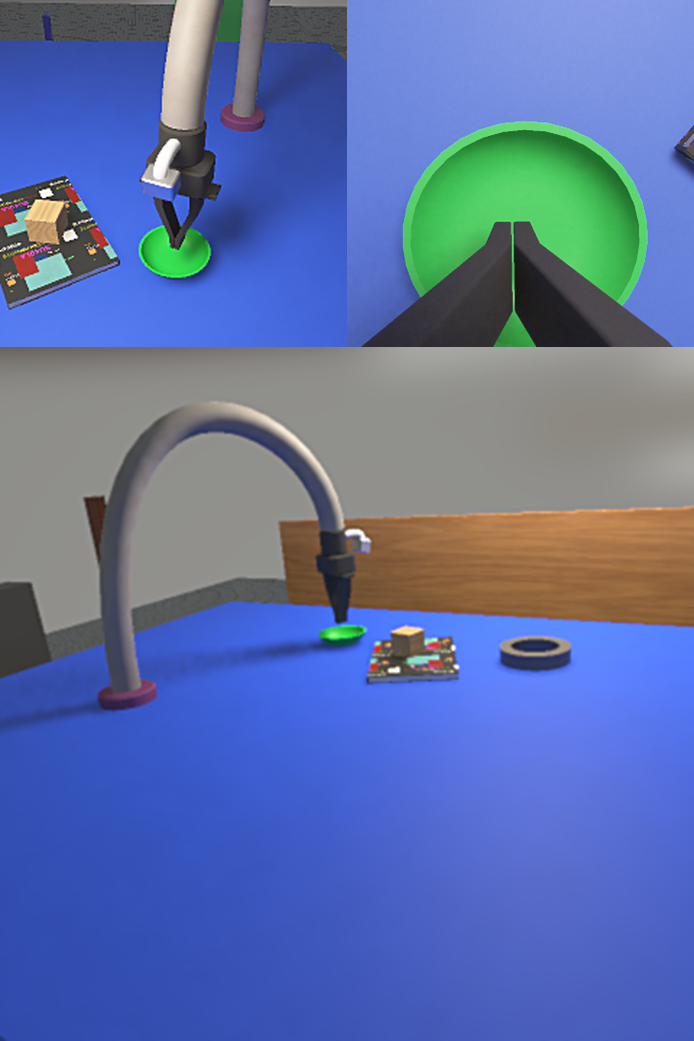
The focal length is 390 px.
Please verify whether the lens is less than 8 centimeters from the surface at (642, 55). no
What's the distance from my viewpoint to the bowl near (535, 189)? 16.3 centimeters
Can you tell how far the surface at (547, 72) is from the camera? 15.7 centimeters
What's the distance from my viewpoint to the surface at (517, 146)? 15.2 centimeters
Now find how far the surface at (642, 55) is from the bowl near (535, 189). 6.9 centimeters
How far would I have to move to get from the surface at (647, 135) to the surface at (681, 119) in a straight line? 1.5 centimeters
